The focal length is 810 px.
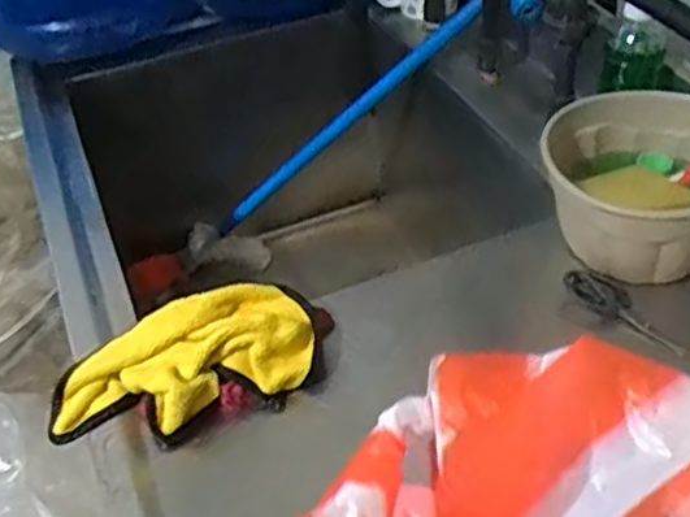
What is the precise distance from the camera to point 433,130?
1213 mm

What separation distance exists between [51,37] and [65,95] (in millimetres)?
69

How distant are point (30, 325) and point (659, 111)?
0.968m

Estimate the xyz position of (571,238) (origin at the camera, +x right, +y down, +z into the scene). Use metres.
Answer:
(0.204, -0.018, 0.722)

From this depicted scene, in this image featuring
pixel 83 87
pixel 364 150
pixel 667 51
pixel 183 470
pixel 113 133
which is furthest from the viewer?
pixel 364 150

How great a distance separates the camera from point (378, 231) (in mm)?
1354

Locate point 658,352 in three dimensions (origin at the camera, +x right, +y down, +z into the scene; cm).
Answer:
(25.2, 7.6, 64.1)

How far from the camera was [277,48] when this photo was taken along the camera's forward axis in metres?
1.100

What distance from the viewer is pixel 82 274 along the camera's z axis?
0.757 m

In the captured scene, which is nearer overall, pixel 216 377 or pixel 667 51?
pixel 216 377

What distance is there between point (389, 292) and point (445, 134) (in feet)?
1.827

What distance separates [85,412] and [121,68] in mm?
495

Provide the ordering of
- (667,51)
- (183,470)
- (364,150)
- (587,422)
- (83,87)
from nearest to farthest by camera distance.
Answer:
(587,422)
(183,470)
(667,51)
(83,87)
(364,150)

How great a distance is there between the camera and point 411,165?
128.7 cm

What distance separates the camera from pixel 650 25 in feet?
2.375

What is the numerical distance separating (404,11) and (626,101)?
17.41 inches

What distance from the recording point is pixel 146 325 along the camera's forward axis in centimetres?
65.8

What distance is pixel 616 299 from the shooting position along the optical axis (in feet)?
2.240

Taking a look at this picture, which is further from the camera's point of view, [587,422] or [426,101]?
[426,101]

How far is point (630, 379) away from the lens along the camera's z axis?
30.2 cm

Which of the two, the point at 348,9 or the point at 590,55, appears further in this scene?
the point at 348,9

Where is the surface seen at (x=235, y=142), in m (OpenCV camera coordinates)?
(-0.165, -0.176, 1.223)

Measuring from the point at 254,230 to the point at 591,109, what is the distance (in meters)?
0.650
